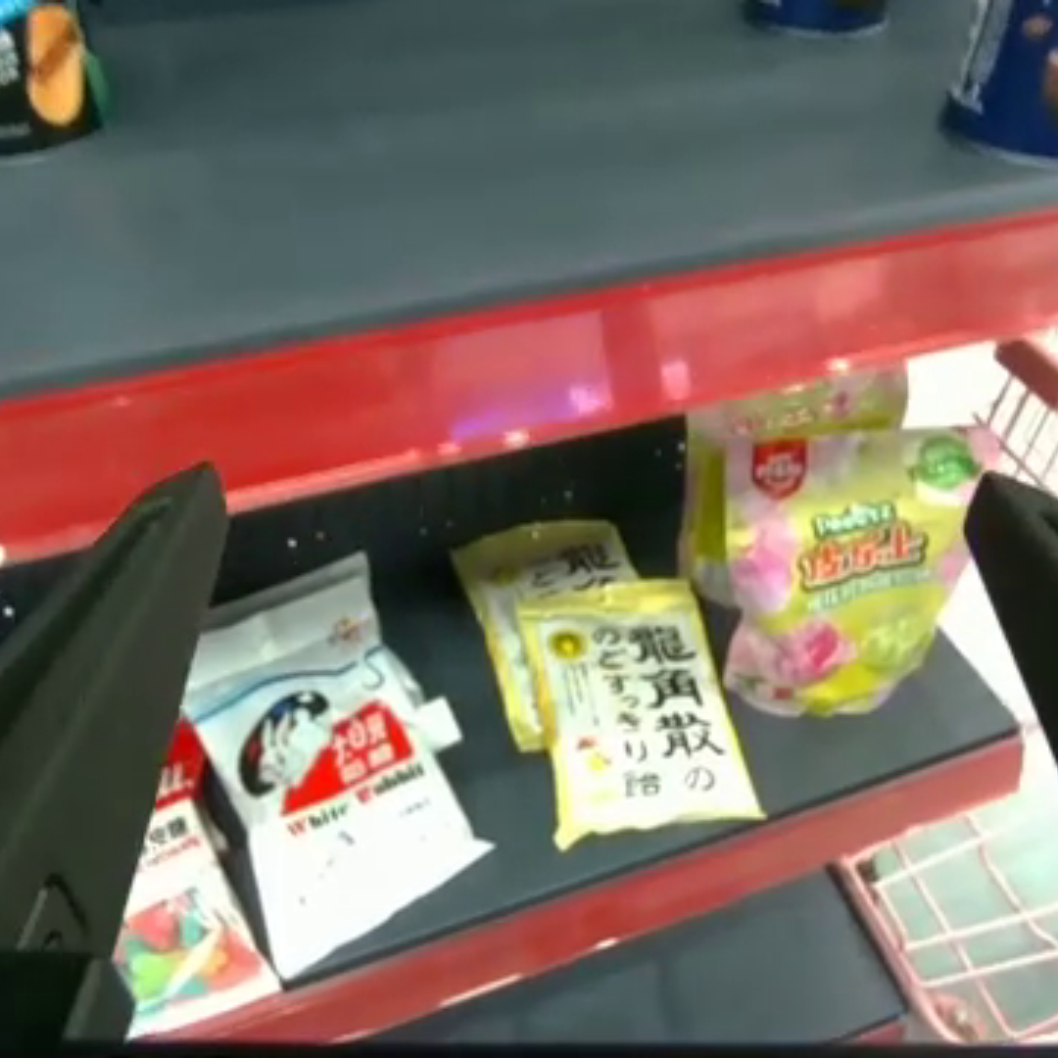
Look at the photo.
Operator: Before the grasp: does the yellow-and-white bag at (636, 706) fit within a 200 millimeters grip aperture?
A: No B: Yes
Robot: B
Operator: Give the 3D distance separating the pink-and-green bag at (841, 559) and the white bag at (312, 780).
A: 348 millimeters B: 1838 millimeters C: 606 millimeters D: 1056 millimeters
Robot: A
Operator: If you measured from the camera, would the pink-and-green bag at (841, 559) or the shelf at (474, 221) be closer?
A: the pink-and-green bag B: the shelf
Robot: B
